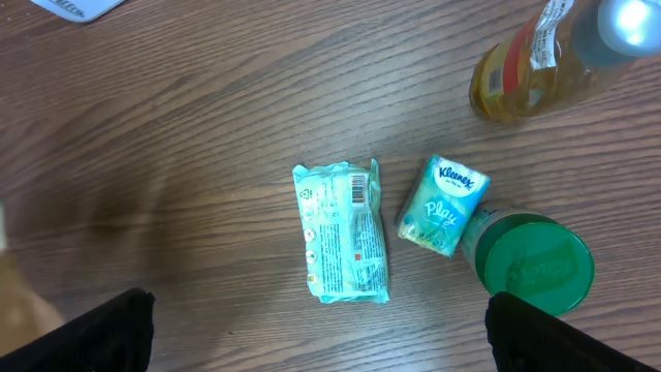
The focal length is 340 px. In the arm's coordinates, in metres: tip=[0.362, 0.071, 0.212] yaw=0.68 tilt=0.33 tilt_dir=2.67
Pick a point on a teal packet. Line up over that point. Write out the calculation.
Teal packet: pixel (338, 187)
Spot straight below the gripper: (360, 196)
Gap right in the picture ≈ -0.020 m
Gap up in the picture ≈ 0.007 m
Picture right, in the arm's axes = (cos(yaw), sin(yaw)) = (cos(0.68), sin(0.68)) = (0.778, 0.629)
Picture up, in the arm's axes = (-sin(yaw), cos(yaw)) = (-0.629, 0.778)
Move = gap right × picture right + gap up × picture up = -0.020 × (0.778, 0.629) + 0.007 × (-0.629, 0.778) = (-0.020, -0.007) m
Target = tip + move = (0.362, 0.071) + (-0.020, -0.007) = (0.342, 0.064) m
Distance to move = √((-0.020)² + (-0.007)²) = 0.021 m
Lined up to begin with (within 0.02 m)? 0.021 ≥ 0.02, so no
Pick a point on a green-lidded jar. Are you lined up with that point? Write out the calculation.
Green-lidded jar: pixel (529, 257)
Spot straight below the gripper: (360, 196)
Gap right in the picture ≈ 0.111 m
Gap up in the picture ≈ -0.027 m
Picture right, in the arm's axes = (cos(yaw), sin(yaw)) = (cos(0.68), sin(0.68)) = (0.778, 0.629)
Picture up, in the arm's axes = (-sin(yaw), cos(yaw)) = (-0.629, 0.778)
Move = gap right × picture right + gap up × picture up = 0.111 × (0.778, 0.629) + (-0.027) × (-0.629, 0.778) = (0.103, 0.049) m
Target = tip + move = (0.362, 0.071) + (0.103, 0.049) = (0.465, 0.120) m
Distance to move = √(0.103² + 0.049²) = 0.114 m
Lined up (within 0.02 m)? 0.114 ≥ 0.02, so no
